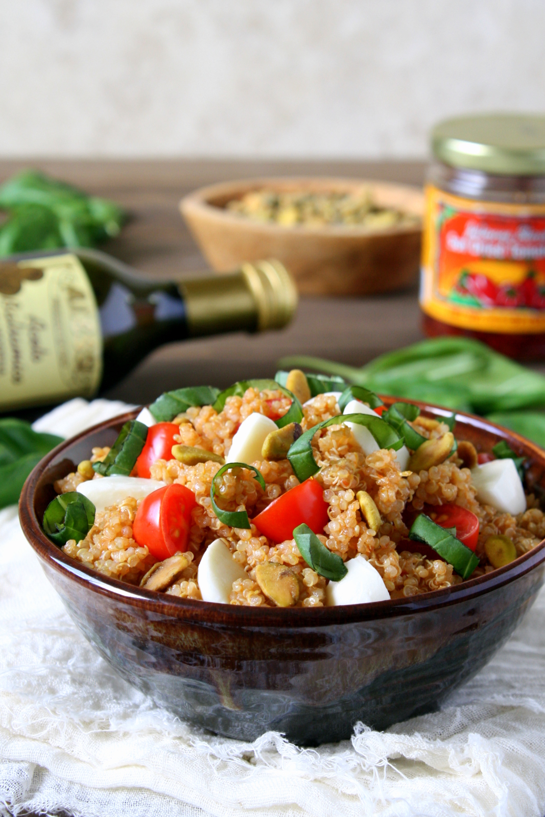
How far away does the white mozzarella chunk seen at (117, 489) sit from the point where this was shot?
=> 16.9 inches, roughly.
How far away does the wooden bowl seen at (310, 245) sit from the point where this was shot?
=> 31.1 inches, roughly.
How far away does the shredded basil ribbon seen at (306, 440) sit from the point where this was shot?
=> 16.4 inches, roughly.
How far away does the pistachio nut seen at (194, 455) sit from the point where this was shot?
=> 16.8 inches, roughly.
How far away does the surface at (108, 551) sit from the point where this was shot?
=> 15.9 inches, roughly.
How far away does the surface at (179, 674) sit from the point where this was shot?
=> 15.3 inches, roughly.
